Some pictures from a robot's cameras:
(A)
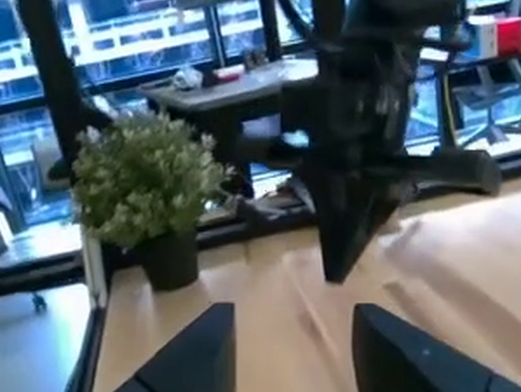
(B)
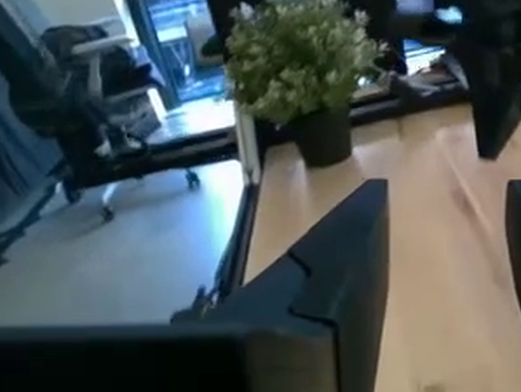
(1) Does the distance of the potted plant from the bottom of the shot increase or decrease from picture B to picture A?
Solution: decrease
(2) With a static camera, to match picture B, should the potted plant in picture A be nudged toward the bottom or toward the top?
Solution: toward the top
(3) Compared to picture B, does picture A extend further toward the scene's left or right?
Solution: right
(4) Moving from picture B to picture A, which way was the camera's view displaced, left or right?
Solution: right
